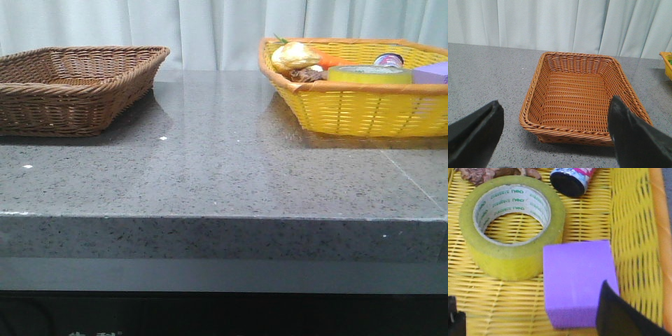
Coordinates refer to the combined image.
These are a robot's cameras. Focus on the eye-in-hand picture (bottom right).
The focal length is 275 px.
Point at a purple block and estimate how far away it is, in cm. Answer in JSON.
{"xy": [579, 282], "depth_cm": 22.1}
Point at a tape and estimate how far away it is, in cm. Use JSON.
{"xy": [513, 227], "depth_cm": 33.9}
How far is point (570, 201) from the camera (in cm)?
35.6
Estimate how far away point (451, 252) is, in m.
0.321
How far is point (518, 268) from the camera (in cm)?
27.0
